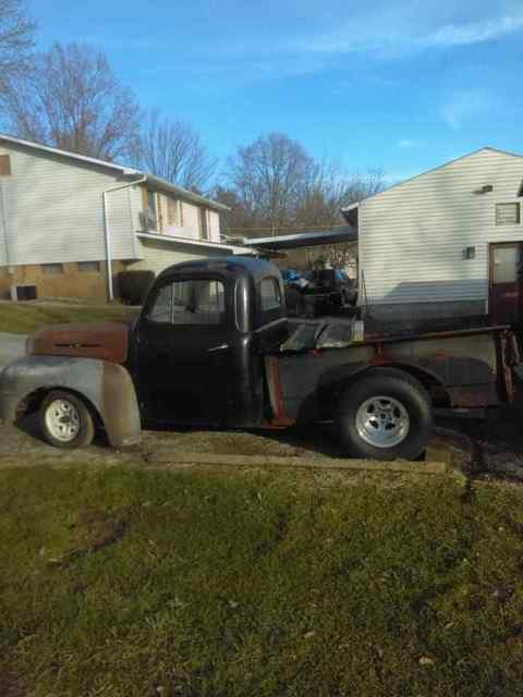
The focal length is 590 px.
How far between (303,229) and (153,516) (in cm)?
5614

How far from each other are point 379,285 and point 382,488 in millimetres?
16048

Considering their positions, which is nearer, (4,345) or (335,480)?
(335,480)

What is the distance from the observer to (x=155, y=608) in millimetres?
3189

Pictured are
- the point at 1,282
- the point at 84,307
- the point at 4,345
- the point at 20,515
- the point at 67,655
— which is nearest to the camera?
the point at 67,655

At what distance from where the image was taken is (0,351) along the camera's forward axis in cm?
1289

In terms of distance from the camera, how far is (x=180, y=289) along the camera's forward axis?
5.68m

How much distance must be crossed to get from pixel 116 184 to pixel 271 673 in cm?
2482

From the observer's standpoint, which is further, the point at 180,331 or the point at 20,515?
the point at 180,331

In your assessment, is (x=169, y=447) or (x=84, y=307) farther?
(x=84, y=307)

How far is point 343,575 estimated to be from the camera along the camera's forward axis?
11.1ft

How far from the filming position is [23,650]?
9.42ft

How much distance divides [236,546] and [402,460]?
1924 mm

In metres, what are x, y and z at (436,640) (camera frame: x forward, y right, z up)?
(2.81, 0.83, -1.40)

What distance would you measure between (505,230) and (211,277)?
51.3 ft

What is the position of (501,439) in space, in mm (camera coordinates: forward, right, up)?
(5805, 2366, -896)

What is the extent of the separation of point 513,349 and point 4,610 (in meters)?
4.24

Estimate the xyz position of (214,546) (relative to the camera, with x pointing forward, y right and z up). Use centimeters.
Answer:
(382, -31, -128)

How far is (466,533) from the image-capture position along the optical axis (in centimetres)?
381

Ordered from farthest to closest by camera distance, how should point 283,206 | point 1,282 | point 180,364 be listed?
point 283,206 > point 1,282 > point 180,364

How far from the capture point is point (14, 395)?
602cm

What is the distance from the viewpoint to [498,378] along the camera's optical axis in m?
5.04

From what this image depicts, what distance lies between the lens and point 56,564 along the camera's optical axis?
3.71 metres
